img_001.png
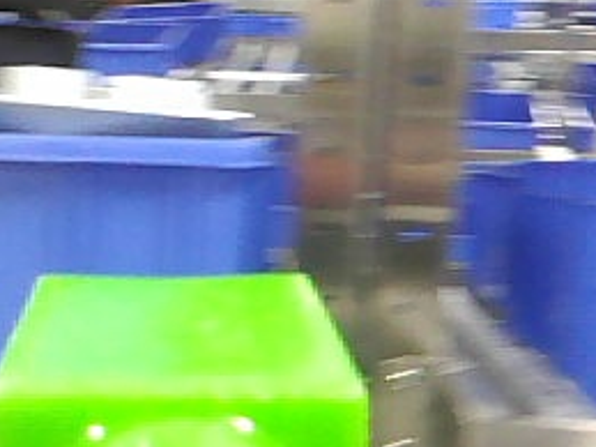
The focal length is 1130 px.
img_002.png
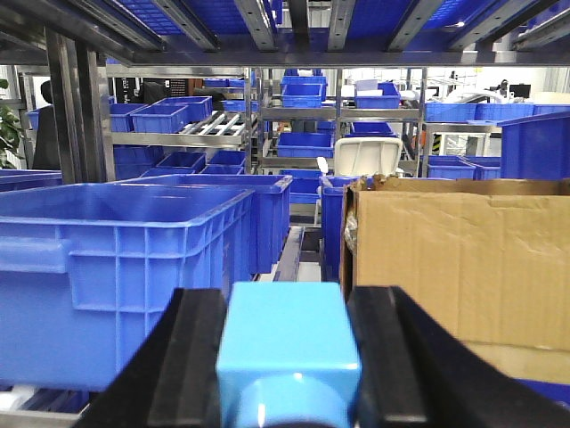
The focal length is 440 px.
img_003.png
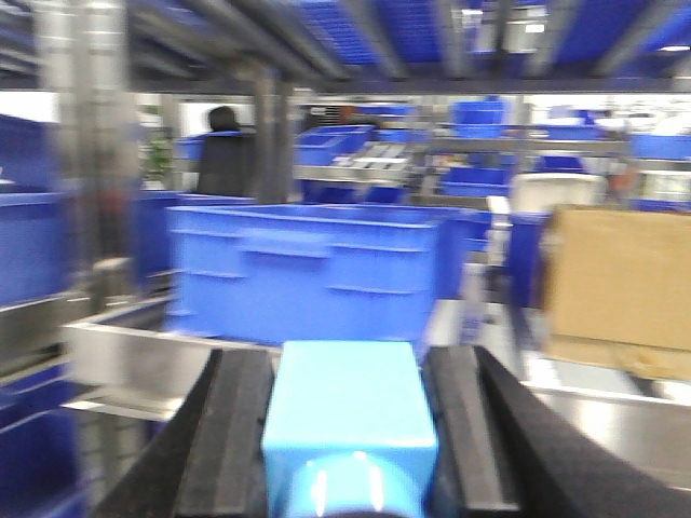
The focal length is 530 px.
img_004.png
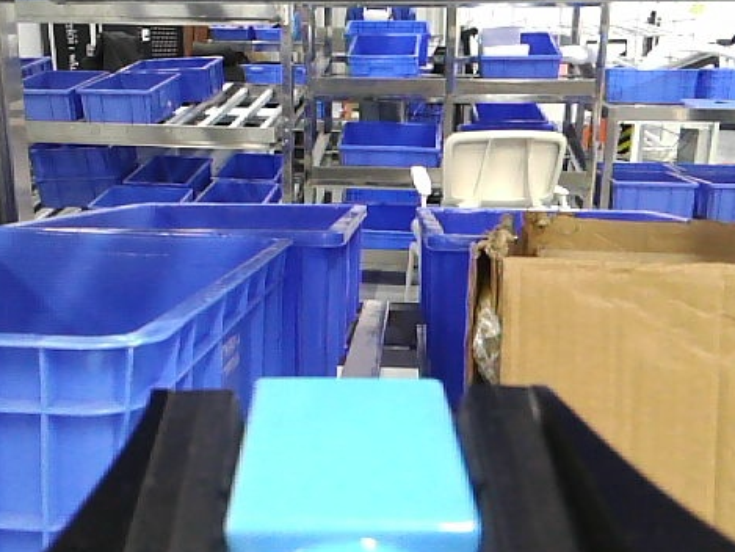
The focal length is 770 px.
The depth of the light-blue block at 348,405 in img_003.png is 95 mm.
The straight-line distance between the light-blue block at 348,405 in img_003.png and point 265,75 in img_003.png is 1090 mm.
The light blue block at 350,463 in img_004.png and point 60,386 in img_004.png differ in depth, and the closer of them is the light blue block at 350,463 in img_004.png.
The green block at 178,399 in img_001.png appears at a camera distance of 93 mm.
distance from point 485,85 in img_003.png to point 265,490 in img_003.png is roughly 1124 mm
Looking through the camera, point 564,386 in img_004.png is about 420 mm away.
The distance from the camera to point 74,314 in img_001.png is 113 mm.
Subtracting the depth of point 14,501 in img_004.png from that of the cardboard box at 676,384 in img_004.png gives 80 mm.
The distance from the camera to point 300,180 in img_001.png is 749 mm.
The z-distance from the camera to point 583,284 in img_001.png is 742 mm.
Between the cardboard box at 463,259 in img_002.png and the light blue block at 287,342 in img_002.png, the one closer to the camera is the light blue block.
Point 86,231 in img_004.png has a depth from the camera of 725 mm.
